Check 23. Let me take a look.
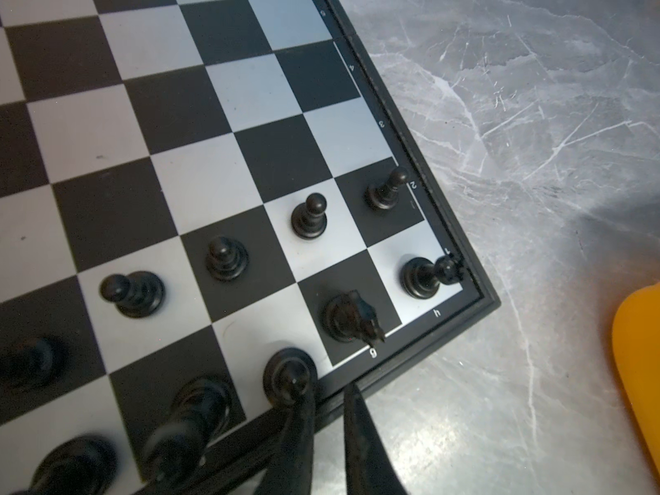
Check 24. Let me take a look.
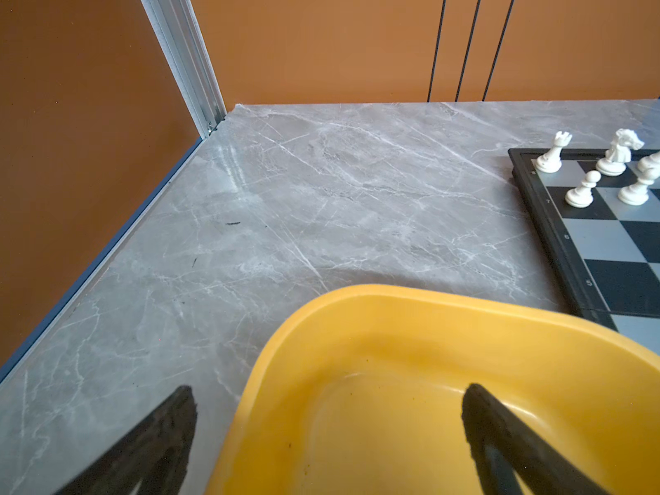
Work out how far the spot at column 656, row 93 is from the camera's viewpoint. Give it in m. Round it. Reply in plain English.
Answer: The depth is 0.34 m.
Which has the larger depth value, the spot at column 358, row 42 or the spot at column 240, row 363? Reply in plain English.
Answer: The spot at column 358, row 42 is the more distant one.
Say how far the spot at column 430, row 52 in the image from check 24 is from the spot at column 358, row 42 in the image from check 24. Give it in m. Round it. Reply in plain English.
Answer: They're about 0.09 m apart.
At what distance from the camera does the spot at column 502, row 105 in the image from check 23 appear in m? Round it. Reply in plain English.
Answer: That's 0.20 m.
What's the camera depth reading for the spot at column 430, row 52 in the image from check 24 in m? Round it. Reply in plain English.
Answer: The depth is 0.35 m.
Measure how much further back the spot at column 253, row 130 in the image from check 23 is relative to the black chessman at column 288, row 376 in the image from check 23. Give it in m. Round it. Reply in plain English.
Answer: Roughly 0.03 m farther from the camera.
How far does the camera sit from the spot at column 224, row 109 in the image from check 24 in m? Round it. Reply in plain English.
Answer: It's roughly 0.45 m from the lens.
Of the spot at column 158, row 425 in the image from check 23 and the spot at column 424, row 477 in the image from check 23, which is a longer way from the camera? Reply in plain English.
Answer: The farther one is the spot at column 424, row 477 in the image from check 23.
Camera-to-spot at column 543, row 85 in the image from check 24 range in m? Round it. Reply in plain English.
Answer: Looks like 0.36 m.
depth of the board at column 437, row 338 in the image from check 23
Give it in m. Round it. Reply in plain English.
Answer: 0.12 m or so.
